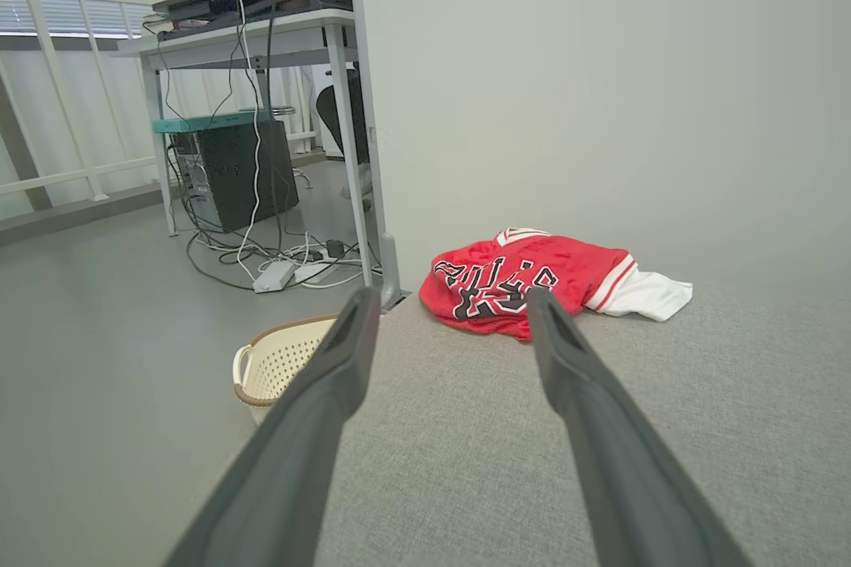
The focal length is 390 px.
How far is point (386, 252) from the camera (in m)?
1.09
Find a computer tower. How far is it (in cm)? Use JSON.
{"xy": [216, 150], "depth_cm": 179.8}
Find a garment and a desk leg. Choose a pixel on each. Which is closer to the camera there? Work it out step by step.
Garment: at (482, 278), depth ~ 43.3 cm
Desk leg: at (335, 42), depth ~ 108.0 cm
Comparison: 43.3 < 108.0
Answer: garment
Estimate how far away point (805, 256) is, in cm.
65.7
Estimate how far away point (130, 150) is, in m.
2.53
